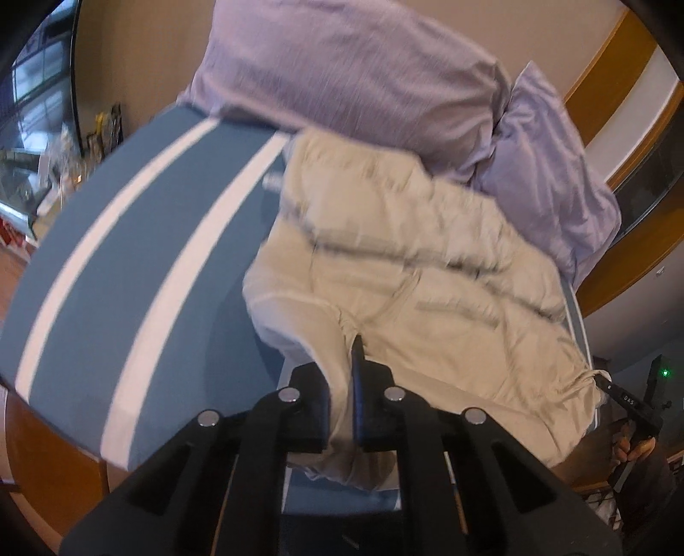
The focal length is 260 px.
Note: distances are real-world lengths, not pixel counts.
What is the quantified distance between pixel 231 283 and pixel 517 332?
37.3 centimetres

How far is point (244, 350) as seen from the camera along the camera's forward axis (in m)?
0.222

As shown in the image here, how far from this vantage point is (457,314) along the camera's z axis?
0.266 metres

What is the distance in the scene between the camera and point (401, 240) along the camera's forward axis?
0.986 feet

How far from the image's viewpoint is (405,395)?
0.075m

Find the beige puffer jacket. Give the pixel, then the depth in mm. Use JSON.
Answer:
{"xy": [411, 274], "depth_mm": 285}

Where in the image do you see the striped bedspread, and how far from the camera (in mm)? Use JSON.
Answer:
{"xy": [128, 257], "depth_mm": 215}

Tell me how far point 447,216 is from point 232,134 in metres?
0.377

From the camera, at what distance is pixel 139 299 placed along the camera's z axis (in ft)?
0.660

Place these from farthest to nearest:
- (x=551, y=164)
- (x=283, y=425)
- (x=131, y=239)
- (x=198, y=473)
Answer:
1. (x=551, y=164)
2. (x=131, y=239)
3. (x=283, y=425)
4. (x=198, y=473)

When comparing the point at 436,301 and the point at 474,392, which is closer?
the point at 474,392

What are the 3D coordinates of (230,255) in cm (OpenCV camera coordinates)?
(-11.9, -2.4, 26.6)

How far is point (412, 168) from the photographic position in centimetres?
43.8

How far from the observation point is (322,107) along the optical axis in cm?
39.7

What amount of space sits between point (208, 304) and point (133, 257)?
108 millimetres

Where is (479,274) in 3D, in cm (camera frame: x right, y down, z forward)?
(19.8, -0.5, 33.9)

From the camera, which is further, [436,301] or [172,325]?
[436,301]

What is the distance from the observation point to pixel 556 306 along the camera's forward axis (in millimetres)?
380

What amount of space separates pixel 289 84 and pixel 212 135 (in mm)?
160
